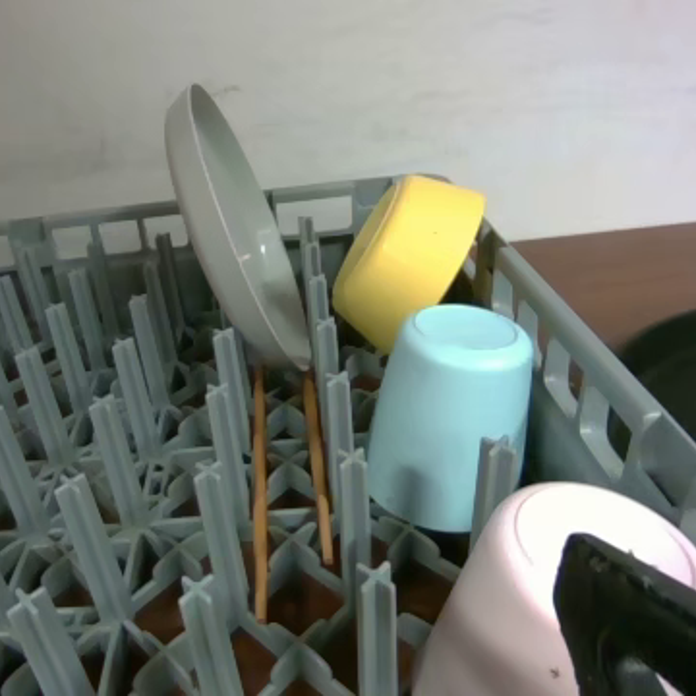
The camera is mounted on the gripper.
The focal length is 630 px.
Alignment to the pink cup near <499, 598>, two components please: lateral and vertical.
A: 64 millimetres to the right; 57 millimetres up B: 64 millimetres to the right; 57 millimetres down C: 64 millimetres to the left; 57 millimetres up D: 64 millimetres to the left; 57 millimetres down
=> B
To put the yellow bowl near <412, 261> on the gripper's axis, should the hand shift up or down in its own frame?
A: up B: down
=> B
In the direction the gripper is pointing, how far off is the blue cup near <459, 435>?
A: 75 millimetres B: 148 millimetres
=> B
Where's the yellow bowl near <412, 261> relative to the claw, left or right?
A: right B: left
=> A
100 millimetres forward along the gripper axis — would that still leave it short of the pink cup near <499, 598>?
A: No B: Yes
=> A
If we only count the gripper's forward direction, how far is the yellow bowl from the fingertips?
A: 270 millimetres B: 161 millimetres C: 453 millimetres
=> A
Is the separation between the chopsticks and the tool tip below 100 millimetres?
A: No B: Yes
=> A
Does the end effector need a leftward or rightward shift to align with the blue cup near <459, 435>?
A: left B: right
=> B
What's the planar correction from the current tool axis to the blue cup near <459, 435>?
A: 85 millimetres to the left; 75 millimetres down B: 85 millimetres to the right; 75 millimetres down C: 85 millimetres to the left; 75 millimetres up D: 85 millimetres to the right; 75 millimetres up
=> B
